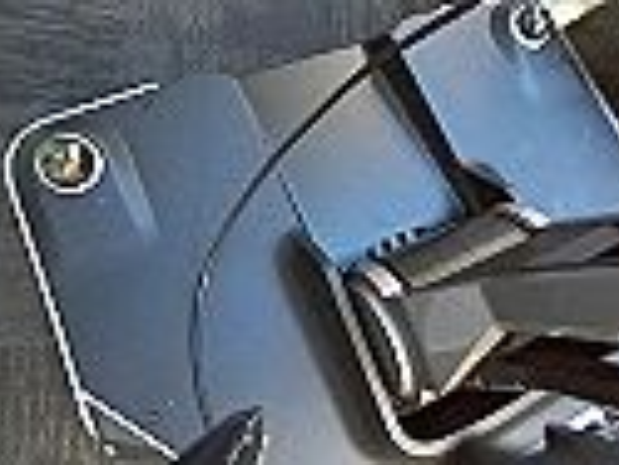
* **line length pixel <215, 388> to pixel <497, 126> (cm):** 38.9
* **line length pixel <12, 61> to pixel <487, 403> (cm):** 77.2
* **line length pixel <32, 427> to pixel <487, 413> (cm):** 58.1
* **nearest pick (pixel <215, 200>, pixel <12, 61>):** pixel <215, 200>
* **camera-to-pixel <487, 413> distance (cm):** 40.2
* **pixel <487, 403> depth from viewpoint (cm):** 41.2
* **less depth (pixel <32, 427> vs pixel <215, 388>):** pixel <215, 388>
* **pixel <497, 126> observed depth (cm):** 47.5
